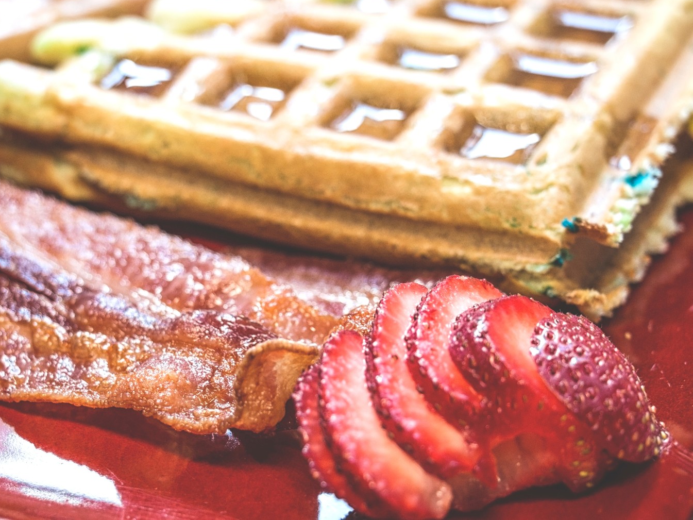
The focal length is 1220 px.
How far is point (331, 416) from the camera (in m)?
0.17
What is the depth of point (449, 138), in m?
0.23
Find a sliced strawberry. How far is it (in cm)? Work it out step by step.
Location: (521, 393)
Endpoints: (474, 307), (573, 489)
Apparent size = sqrt((573 - 474)^2 + (489 - 307)^2) = 207 px
Physical size ≈ 3.0 cm
Depth = focal length * physical size / apparent size = 1220 * 3.0 / 207 = 17.7 cm
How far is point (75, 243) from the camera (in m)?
0.24
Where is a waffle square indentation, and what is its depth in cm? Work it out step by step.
Location: (493, 134)
Endpoints: (441, 134), (545, 133)
Apparent size = sqrt((545 - 441)^2 + (134 - 133)^2) = 104 px
Physical size ≈ 2.0 cm
Depth = focal length * physical size / apparent size = 1220 * 2.0 / 104 = 23.5 cm
